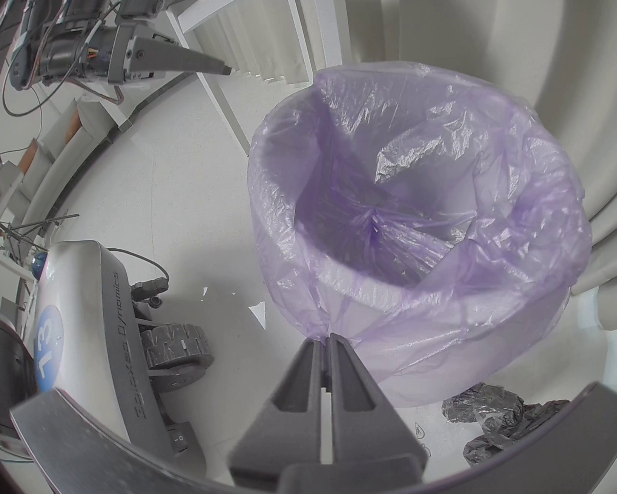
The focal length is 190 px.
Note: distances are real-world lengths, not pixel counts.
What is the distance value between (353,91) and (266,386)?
1.227 feet

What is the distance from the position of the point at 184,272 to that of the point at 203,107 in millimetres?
946

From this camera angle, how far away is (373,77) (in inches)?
5.23

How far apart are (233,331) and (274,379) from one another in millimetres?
100

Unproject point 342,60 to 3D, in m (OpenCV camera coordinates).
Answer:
(0.098, -0.590, 0.460)

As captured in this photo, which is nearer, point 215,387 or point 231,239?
point 215,387

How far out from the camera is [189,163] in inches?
23.06

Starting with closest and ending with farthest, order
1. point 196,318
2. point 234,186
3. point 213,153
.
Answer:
point 196,318 < point 234,186 < point 213,153

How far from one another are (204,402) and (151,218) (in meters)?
0.528

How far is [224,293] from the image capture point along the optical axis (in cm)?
33.2

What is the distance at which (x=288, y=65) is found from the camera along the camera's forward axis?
0.583 meters

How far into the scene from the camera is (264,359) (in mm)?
271

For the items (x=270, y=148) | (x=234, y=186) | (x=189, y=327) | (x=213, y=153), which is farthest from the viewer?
(x=213, y=153)

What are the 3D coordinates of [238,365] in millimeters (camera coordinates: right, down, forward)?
(-110, 185, 273)

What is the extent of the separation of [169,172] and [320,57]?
677 millimetres

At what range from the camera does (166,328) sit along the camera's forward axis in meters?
0.228

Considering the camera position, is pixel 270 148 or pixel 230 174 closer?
pixel 270 148

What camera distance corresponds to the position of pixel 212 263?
0.369 metres

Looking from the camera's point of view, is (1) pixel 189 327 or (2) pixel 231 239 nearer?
(1) pixel 189 327

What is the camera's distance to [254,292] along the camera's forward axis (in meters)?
0.320

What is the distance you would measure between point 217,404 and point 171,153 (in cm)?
88.4

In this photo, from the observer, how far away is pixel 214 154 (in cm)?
56.3

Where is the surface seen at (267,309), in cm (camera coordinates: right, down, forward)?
(-6.5, 9.9, 30.3)
